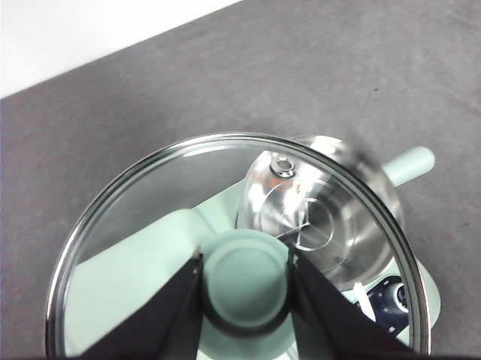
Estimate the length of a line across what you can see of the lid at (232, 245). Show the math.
True span ≈ 15.2 cm
Opposite edges: (65, 245), (407, 245)
Span in pixels = 407 - 65 = 342 px
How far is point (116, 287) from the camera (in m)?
0.328
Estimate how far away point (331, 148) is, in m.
0.351
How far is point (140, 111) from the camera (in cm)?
51.1
